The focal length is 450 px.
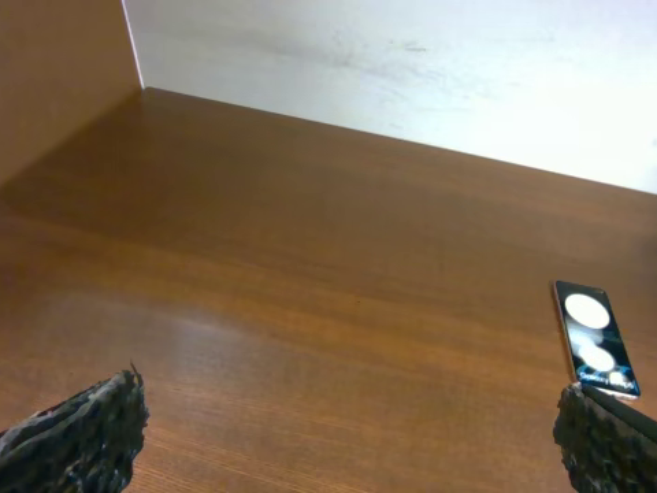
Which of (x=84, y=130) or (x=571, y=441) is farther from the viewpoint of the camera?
(x=84, y=130)

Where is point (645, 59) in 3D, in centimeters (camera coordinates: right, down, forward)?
(50.4, -29.8, 66.5)

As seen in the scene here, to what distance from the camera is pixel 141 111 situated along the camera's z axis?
2.712ft

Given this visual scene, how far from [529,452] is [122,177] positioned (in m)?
0.63

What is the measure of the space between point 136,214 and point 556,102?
693 millimetres

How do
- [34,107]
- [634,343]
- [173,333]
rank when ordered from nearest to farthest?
[173,333]
[634,343]
[34,107]

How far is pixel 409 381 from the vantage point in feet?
1.50

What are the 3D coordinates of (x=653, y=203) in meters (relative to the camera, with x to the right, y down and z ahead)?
(0.603, -0.080, 0.775)

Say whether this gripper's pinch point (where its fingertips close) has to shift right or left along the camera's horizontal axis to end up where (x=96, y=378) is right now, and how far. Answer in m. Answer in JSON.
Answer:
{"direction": "left", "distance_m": 0.223}

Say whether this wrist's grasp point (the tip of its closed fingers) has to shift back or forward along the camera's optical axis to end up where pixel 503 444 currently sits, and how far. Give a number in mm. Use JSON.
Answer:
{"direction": "forward", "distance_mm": 318}

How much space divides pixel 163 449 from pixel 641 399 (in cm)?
49.1

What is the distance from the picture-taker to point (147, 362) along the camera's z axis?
0.45m

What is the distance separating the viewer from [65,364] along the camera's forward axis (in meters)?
0.44

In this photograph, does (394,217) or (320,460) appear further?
(394,217)

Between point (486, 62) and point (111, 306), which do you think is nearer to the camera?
point (111, 306)

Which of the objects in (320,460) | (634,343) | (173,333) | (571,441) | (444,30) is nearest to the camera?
(571,441)

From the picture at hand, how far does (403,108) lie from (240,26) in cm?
31.8

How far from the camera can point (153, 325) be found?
0.48 meters

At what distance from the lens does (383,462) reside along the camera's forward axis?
39.3 centimetres

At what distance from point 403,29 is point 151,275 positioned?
545 millimetres

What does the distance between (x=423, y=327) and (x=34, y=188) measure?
1.814 ft

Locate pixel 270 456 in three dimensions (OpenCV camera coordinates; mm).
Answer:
(-50, 183, 390)

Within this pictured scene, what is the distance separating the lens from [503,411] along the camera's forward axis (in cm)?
43.9

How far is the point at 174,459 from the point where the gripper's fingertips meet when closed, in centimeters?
35.0

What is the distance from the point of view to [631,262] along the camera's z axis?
63.8 cm

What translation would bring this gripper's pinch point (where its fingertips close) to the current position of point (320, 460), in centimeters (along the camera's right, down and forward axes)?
(-1.2, 15.5, 29.6)

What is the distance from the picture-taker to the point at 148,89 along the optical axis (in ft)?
2.93
